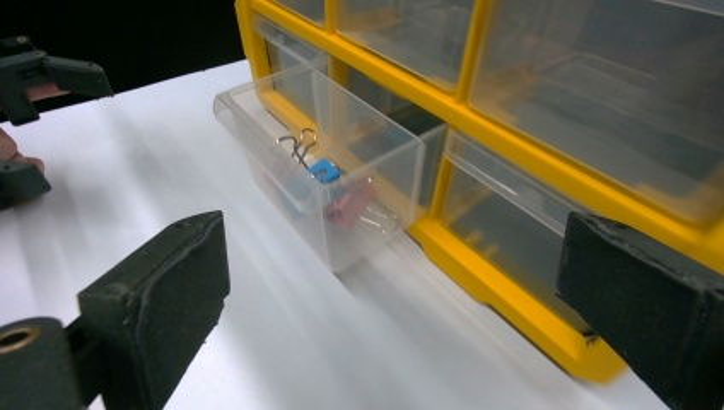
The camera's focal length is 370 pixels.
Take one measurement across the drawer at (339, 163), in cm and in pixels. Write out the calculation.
Actual size ≈ 13.9 cm
Edges: (268, 78), (397, 232)
Apparent size = √((397 − 268)² + (232 − 78)²) = 201 px
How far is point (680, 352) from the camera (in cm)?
6.3
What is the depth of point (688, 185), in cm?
13.2
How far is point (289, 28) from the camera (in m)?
0.301
